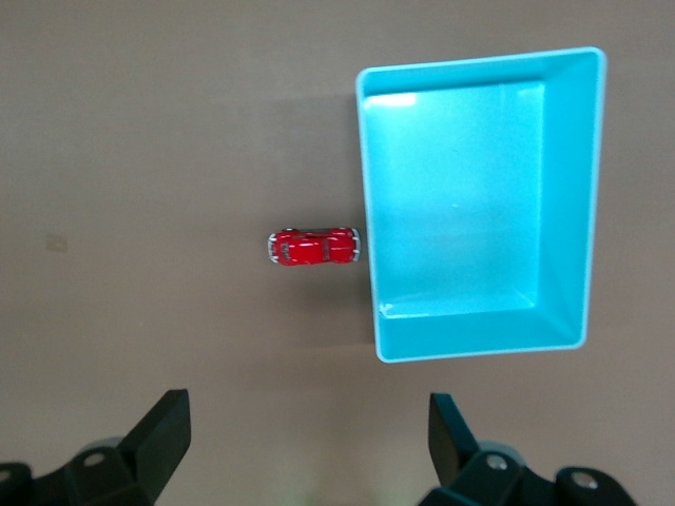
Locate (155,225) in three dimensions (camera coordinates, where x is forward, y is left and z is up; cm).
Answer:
(53.7, 24.4, 3.9)

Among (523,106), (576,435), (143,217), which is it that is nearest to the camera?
(523,106)

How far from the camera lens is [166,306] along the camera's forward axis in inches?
22.32

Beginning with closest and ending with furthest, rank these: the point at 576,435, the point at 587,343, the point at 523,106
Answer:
the point at 523,106
the point at 587,343
the point at 576,435

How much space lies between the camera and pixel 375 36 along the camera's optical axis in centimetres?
47.5

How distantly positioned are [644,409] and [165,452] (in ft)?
2.346

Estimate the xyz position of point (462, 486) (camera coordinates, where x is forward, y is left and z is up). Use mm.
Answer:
(95, -29, -55)

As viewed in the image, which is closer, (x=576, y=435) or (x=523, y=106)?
(x=523, y=106)

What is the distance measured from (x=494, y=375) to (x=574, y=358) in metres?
0.116

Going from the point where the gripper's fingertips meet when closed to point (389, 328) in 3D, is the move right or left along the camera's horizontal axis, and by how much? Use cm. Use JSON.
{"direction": "right", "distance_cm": 7.5}

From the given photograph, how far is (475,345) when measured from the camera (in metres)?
0.475

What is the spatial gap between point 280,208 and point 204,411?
332 mm

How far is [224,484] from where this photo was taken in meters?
0.646

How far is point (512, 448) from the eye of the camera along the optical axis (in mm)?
623

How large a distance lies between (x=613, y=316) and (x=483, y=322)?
19.9cm

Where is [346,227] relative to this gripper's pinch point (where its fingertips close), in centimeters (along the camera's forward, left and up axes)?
(37.3, -1.9, 9.6)

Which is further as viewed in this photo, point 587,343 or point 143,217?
point 587,343

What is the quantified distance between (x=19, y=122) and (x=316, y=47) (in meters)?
0.382

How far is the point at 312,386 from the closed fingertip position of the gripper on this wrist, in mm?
455

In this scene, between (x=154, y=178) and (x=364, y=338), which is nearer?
(x=154, y=178)

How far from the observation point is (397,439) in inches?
24.41

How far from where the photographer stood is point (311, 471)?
638 millimetres

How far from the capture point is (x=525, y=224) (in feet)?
1.734

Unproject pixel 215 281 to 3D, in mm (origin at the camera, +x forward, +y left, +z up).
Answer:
(557, 170, -37)

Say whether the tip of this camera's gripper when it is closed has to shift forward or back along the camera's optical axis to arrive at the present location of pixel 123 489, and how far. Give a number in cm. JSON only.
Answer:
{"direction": "back", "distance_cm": 7.2}

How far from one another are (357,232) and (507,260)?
205mm

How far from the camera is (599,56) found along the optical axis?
0.375 m
